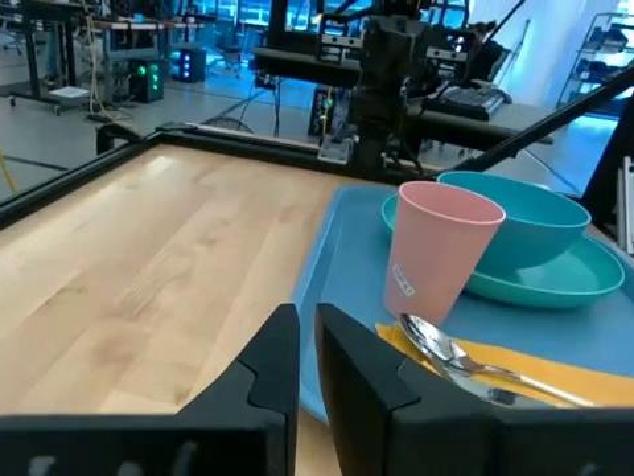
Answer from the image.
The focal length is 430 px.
fingertips → the handle at pixel (x=527, y=381) (inches) = 11.3
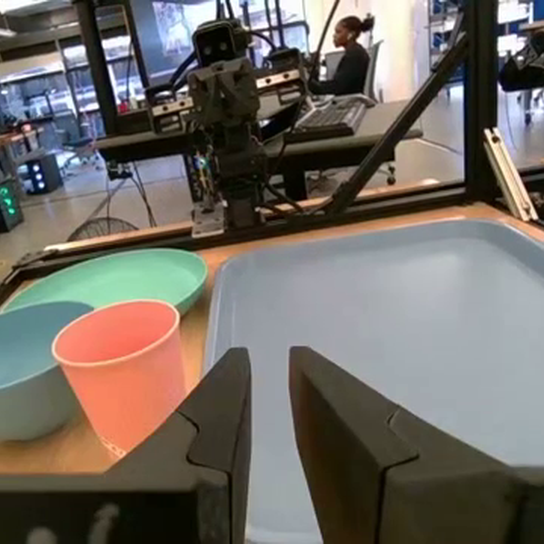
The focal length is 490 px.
fingertips → the bowl at pixel (x=5, y=401) (inches) = 11.4
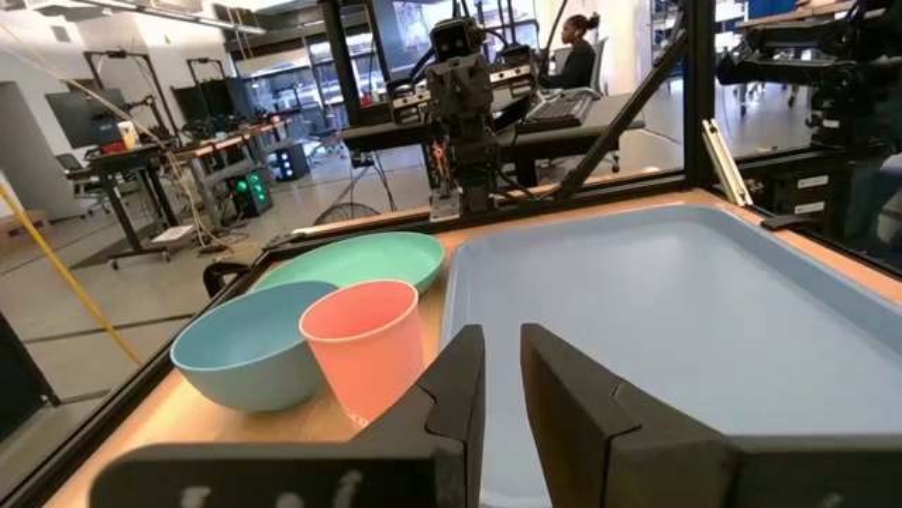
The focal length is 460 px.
fingertips → the bowl at pixel (x=248, y=336) (inches) = 16.0
